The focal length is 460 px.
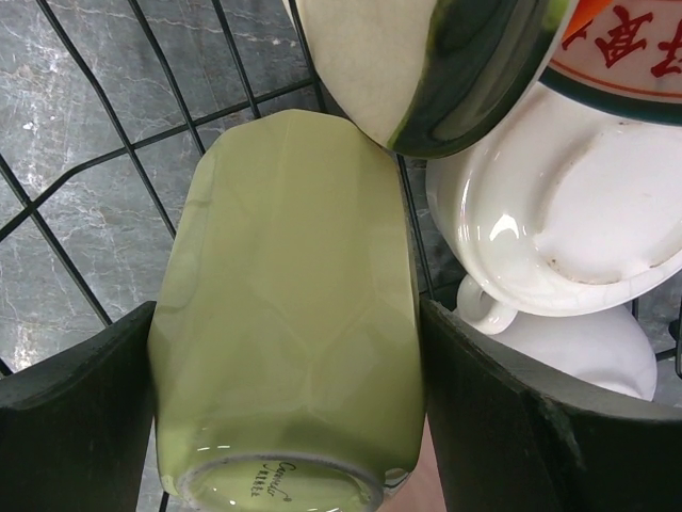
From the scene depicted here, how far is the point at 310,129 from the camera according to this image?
13.3 cm

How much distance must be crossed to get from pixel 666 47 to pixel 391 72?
0.067m

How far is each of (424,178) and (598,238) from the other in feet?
0.273

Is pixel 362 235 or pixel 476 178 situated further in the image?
pixel 476 178

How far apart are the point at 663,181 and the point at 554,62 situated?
0.189 feet

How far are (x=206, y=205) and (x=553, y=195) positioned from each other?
114 mm

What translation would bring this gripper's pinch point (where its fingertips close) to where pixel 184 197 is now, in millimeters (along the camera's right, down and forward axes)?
(-59, -45, 67)

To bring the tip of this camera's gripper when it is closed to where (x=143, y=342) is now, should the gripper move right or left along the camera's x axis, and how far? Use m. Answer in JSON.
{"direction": "left", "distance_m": 0.036}

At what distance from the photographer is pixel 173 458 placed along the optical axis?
0.300 ft

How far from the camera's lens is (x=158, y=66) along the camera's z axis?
187 millimetres

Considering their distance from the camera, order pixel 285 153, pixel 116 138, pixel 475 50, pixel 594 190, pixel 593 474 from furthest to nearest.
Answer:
pixel 116 138, pixel 594 190, pixel 285 153, pixel 475 50, pixel 593 474

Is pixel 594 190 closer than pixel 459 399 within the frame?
No

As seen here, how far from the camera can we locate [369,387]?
0.323 ft

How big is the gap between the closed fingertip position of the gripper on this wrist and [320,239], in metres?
0.043

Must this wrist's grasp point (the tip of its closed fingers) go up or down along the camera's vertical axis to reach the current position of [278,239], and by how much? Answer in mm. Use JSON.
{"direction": "up", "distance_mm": 21}

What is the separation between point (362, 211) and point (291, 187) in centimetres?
2.0

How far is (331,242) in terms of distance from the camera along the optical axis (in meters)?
0.113

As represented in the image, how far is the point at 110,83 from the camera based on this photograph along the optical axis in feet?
0.611

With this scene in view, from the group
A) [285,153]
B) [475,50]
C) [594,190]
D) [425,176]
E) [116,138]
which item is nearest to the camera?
[475,50]

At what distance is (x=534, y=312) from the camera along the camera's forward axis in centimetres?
19.5

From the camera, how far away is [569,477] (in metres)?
0.068

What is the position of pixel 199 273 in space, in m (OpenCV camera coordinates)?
(-0.034, 0.004, 0.107)

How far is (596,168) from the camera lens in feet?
0.513

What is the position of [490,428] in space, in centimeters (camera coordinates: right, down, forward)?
(3.0, 3.4, 9.4)

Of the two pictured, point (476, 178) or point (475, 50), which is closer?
point (475, 50)

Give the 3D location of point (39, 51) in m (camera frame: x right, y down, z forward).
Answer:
(-0.123, -0.084, 0.176)

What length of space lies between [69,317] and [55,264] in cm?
3.3
